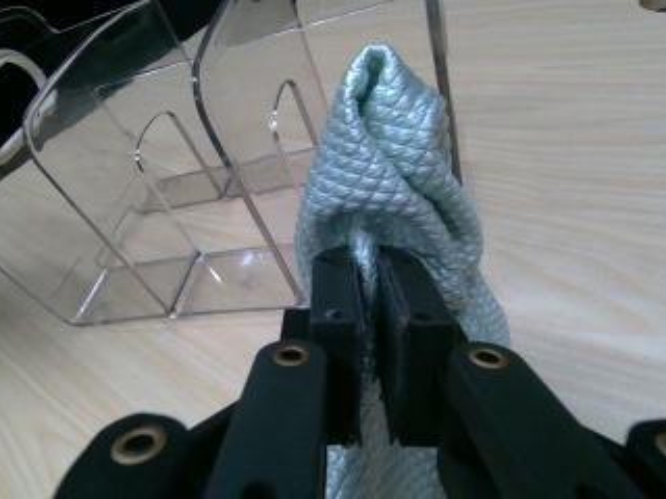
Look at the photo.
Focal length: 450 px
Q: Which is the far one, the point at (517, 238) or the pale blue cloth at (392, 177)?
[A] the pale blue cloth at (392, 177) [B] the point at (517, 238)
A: [B] the point at (517, 238)
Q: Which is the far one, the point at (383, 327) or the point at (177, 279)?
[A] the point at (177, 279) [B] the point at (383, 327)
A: [A] the point at (177, 279)
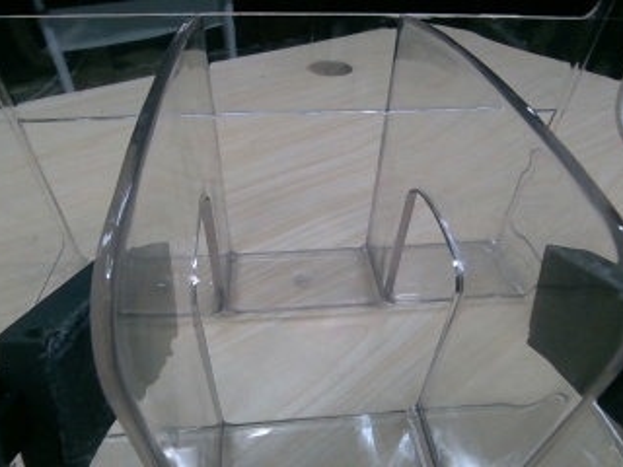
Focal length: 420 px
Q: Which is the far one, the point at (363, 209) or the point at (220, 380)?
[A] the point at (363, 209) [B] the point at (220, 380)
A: [A] the point at (363, 209)
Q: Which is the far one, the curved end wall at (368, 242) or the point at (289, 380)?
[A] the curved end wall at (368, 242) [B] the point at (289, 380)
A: [A] the curved end wall at (368, 242)
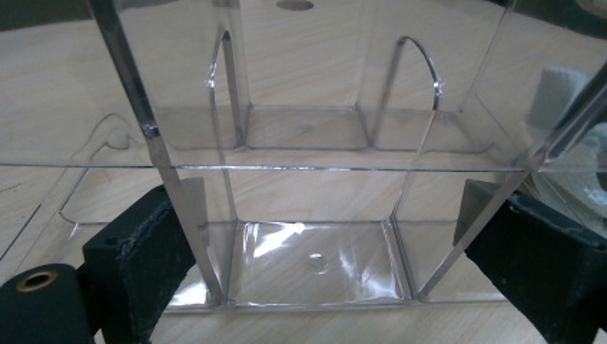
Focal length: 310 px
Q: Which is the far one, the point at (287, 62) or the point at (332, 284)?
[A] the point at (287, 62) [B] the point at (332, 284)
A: [A] the point at (287, 62)
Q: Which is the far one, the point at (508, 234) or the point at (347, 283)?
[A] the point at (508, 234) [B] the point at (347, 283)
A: [B] the point at (347, 283)
